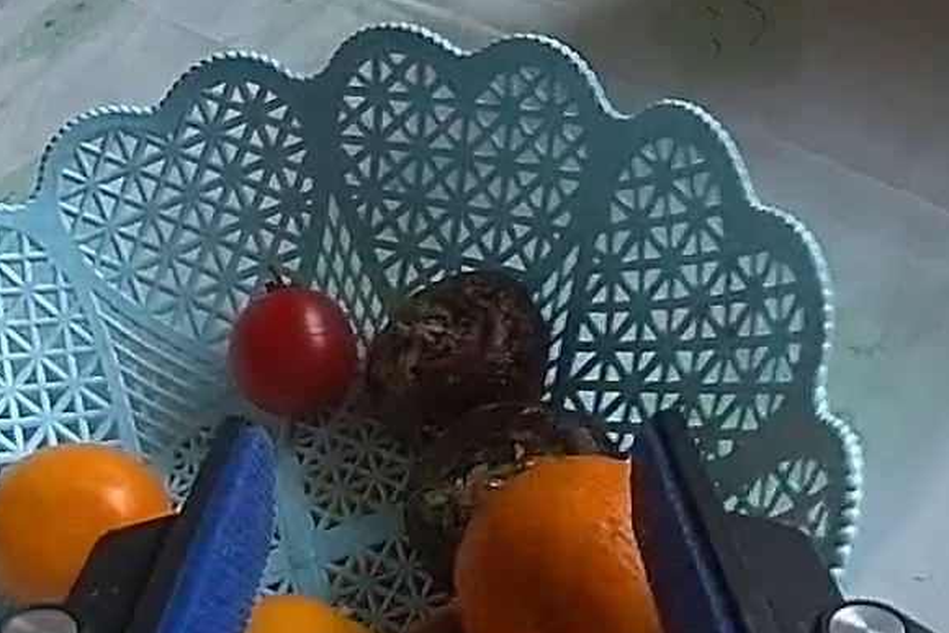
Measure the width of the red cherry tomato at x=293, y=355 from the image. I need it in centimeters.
3.0cm
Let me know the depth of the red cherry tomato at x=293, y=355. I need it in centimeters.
21.8cm
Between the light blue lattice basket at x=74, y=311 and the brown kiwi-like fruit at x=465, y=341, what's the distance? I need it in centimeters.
10.6cm
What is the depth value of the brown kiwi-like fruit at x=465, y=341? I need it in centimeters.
20.0cm
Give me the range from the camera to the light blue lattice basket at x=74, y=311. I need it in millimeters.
240mm
